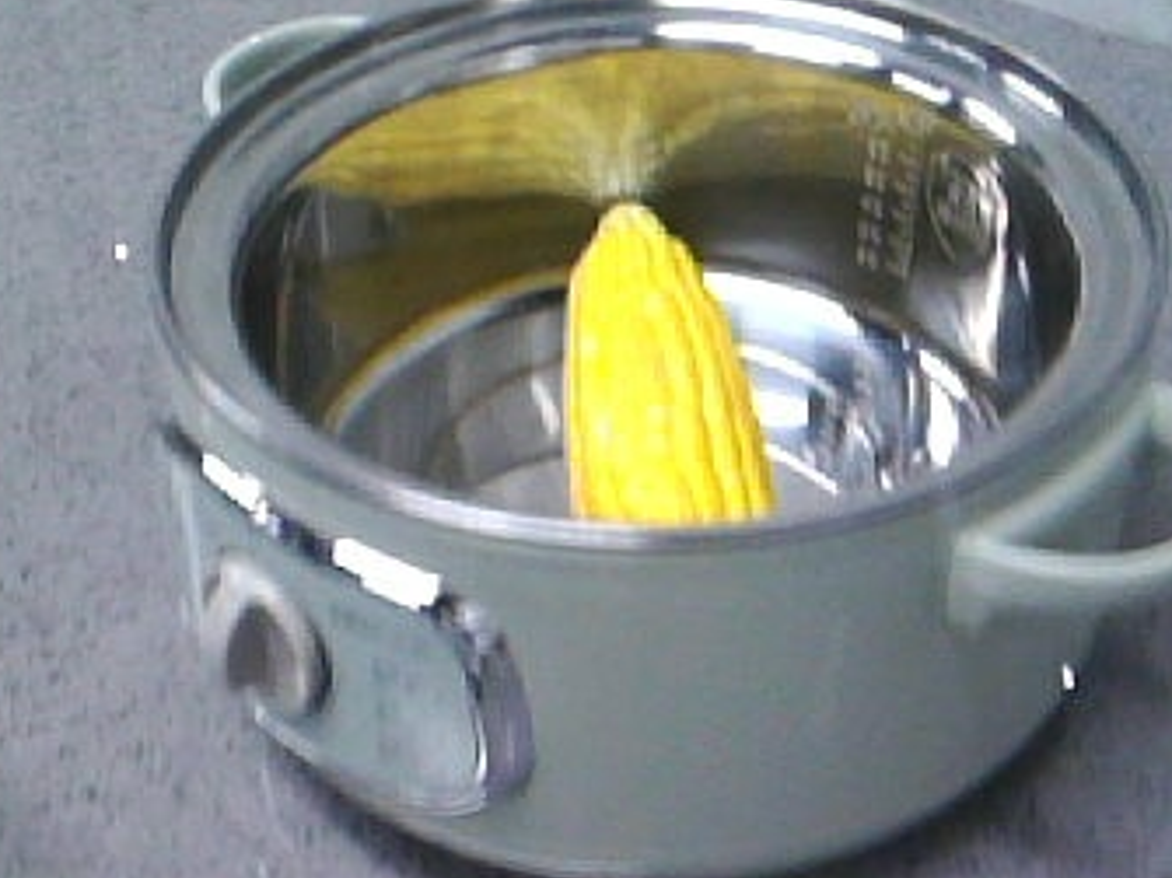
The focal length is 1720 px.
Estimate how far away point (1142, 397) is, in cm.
37.5
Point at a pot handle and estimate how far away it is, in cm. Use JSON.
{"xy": [1005, 571], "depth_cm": 34.4}
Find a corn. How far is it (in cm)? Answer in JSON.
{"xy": [662, 428], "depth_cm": 41.6}
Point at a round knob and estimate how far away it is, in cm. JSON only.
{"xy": [264, 641], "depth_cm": 37.6}
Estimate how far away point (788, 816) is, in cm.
39.2
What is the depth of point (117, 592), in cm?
51.4
